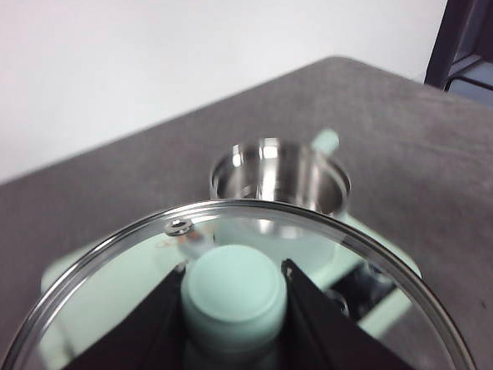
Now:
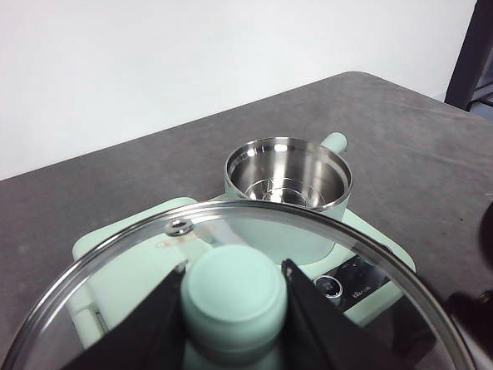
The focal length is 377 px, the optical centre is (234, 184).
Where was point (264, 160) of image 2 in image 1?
[253, 166]
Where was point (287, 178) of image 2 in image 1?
[278, 186]
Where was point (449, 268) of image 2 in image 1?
[452, 269]
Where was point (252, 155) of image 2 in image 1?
[239, 163]
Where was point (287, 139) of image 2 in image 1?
[276, 141]
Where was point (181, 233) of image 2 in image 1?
moved
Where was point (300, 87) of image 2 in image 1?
[282, 76]
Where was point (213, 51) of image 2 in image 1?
[188, 43]
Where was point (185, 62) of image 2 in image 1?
[159, 57]
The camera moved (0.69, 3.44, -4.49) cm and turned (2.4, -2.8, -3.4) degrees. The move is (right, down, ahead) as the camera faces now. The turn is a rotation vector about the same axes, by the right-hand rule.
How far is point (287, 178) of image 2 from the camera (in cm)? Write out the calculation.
In image 1: (278, 186)
Lens distortion: small
With the camera's turn undone = (278, 186) rotated by (-2.4, 2.8, 3.4) degrees = (296, 205)
Parallax in y = 205 − 178 = 27 px
Pixels from centre = 205 − 184 = 21 px
Depth = (focal length × move down − pixels from centre × move ahead) / parallax = (377 × 3.44 − 21 × (-4.49)) / 27 = (1296.88 − (-94.29)) / 27 = 1391.17 / 27 = 51.5 cm
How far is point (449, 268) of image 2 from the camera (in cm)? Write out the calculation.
In image 1: (452, 269)
Lens distortion: small
With the camera's turn undone = (452, 269) rotated by (-2.4, 2.8, 3.4) degrees = (474, 303)
Parallax in y = 303 − 268 = 35 px
Pixels from centre = 303 − 184 = 119 px
Depth = (focal length × move down − pixels from centre × move ahead) / parallax = (377 × 3.44 − 119 × (-4.49)) / 35 = (1296.88 − (-534.31)) / 35 = 1831.19 / 35 = 52.3 cm
